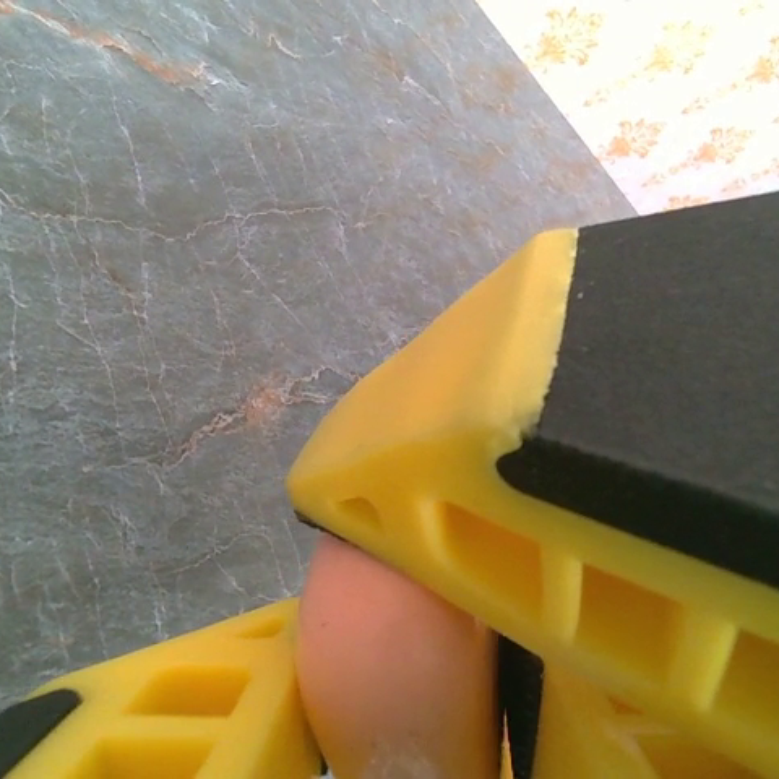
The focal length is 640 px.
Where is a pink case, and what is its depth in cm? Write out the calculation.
Pixel: (388, 649)
Endpoints: (297, 656), (495, 656)
Apparent span = 495 - 297 = 198 px
Real span ≈ 2.0 cm
Depth = focal length × real span / apparent span = 640 × 2.0 / 198 = 6.5 cm
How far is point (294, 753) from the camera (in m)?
0.061
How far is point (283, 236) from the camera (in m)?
0.201
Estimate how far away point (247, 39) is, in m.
0.216
